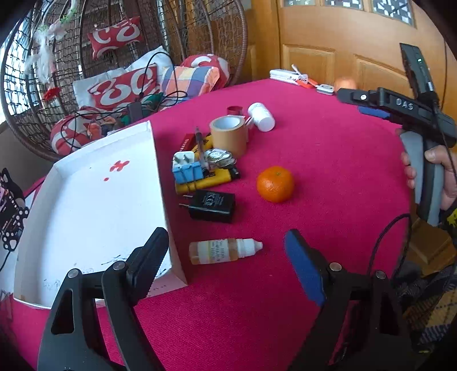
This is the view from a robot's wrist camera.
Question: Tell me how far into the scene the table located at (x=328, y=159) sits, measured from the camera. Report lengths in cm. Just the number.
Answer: 22.9

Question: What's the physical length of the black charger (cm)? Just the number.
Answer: 4.6

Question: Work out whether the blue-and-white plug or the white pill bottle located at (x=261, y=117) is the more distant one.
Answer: white pill bottle

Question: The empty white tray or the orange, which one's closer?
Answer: orange

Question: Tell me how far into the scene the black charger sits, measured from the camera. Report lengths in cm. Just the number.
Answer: 16.9

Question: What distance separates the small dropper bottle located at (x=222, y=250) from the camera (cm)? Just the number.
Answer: 13.8

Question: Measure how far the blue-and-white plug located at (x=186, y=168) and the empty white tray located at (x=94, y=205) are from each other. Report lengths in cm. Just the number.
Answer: 15.4

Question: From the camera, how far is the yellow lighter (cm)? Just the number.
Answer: 20.6

